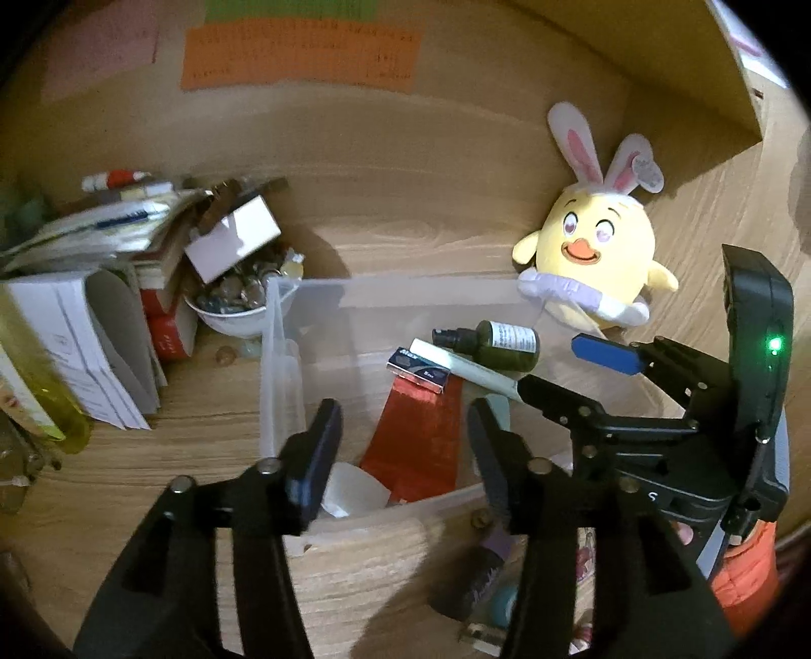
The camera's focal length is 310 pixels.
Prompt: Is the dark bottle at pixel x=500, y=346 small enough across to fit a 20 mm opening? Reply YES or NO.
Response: NO

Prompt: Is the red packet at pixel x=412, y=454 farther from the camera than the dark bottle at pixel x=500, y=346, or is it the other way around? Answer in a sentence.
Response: The dark bottle sits farther back.

